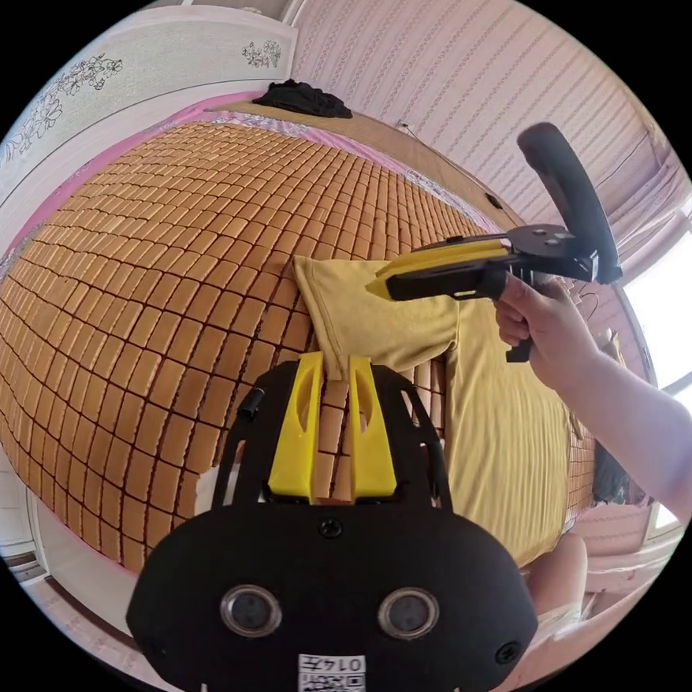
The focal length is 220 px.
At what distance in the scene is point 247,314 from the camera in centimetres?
19.6

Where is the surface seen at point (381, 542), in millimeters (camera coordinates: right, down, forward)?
(9, 47, 41)

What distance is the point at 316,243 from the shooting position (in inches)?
10.50

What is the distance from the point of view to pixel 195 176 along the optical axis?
0.25 meters

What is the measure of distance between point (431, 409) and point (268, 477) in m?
0.21

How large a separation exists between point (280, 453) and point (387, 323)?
21.1 centimetres

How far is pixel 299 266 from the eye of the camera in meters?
0.23

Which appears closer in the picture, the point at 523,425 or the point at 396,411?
the point at 396,411

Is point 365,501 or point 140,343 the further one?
point 140,343

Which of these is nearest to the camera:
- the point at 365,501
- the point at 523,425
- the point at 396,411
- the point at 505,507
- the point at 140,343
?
the point at 365,501

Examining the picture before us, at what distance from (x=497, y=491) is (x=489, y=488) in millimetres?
22

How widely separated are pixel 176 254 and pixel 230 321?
0.373ft

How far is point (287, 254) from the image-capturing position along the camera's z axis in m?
0.24

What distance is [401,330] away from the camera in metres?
0.26

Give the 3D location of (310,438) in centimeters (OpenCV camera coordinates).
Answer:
(-1.3, 3.2, 7.3)

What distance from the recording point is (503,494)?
8.79 inches

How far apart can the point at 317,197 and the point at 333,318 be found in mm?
235

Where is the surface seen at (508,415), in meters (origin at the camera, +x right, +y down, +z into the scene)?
(0.256, 0.106, 0.283)

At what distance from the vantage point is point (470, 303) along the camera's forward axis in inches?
13.95

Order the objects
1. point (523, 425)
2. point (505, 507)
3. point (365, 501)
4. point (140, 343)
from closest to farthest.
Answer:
point (365, 501) < point (140, 343) < point (505, 507) < point (523, 425)

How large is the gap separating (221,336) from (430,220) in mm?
497

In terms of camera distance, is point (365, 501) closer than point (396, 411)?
Yes

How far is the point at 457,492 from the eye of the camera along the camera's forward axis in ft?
0.67
